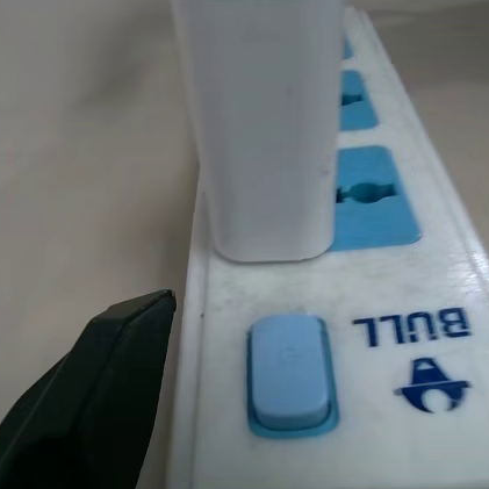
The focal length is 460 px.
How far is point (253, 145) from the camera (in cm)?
6.9
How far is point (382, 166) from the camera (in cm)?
10.3
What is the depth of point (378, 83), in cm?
12.6
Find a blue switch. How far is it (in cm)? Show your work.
Pixel: (292, 381)
Endpoints: (287, 313), (294, 435)
Apparent size = sqrt((294 - 287)^2 + (435 - 313)^2) = 122 px
Real size ≈ 1.9 cm
Distance from the camera = focal length * real size / apparent size = 460 * 1.9 / 122 = 7.2 cm
